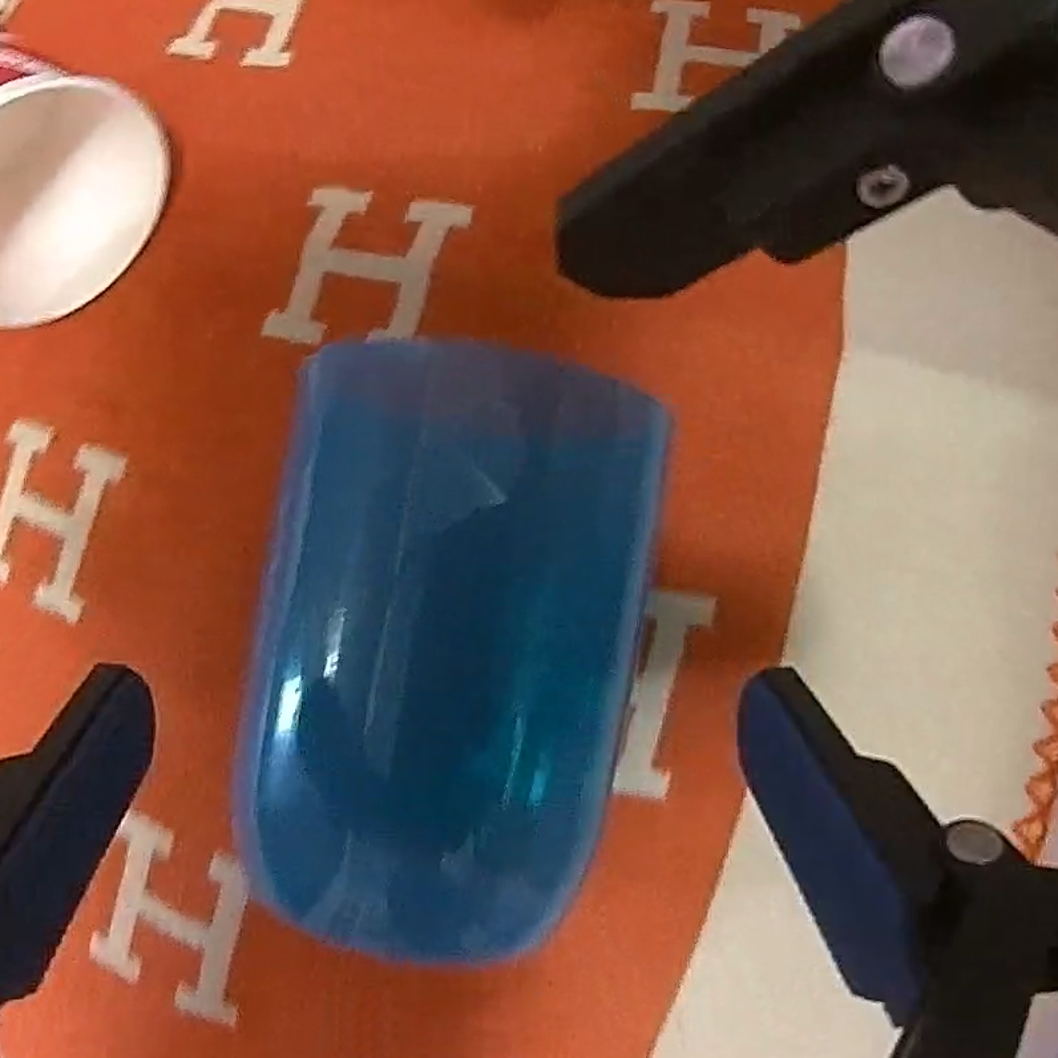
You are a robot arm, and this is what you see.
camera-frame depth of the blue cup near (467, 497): 0.121 m
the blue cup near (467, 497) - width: 0.061 m
